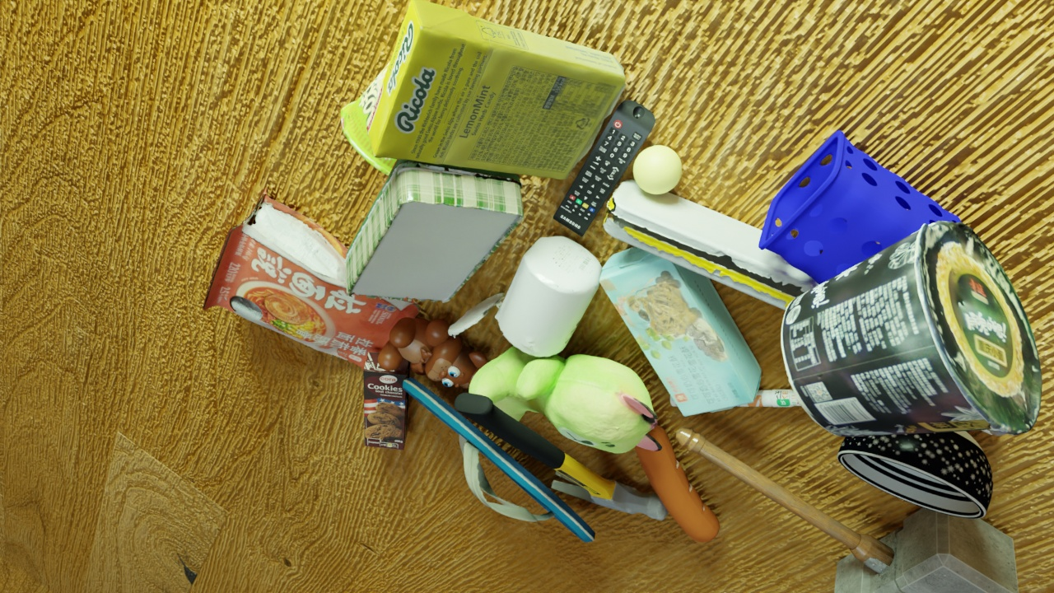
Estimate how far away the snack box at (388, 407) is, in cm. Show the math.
Edge pixels: (377, 352), (374, 446)
Real size ≈ 11.8 cm
Apparent size = √((377 - 374)² + (446 - 352)²) = 94 px
Focal length ≈ 760 px
Depth = focal length · real size / apparent size = 760 · 11.8 / 94 = 95.4 cm
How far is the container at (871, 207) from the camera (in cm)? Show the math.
Edge pixels: (835, 131), (958, 222)
Real size ≈ 11.4 cm
Apparent size = √((958 - 835)² + (222 - 131)²) = 153 px
Depth = focal length · real size / apparent size = 760 · 11.4 / 153 = 56.6 cm
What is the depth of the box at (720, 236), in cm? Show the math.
Edge pixels: (609, 199), (813, 285)
Real size ≈ 18.4 cm
Apparent size = √((813 - 609)² + (285 - 199)²) = 221 px
Depth = focal length · real size / apparent size = 760 · 18.4 / 221 = 63.3 cm
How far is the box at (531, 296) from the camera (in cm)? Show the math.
Edge pixels: (454, 336), (556, 236)
Real size ≈ 14.1 cm
Apparent size = √((556 - 454)² + (336 - 236)²) = 143 px
Depth = focal length · real size / apparent size = 760 · 14.1 / 143 = 74.9 cm
